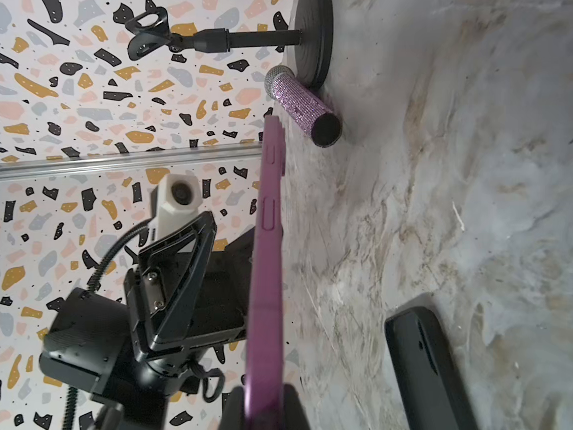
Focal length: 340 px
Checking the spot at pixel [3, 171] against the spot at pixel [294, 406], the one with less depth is the spot at pixel [294, 406].
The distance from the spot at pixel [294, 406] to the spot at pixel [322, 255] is 41 centimetres.
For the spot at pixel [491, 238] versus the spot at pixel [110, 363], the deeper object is the spot at pixel [110, 363].
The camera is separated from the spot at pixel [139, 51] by 36 centimetres.
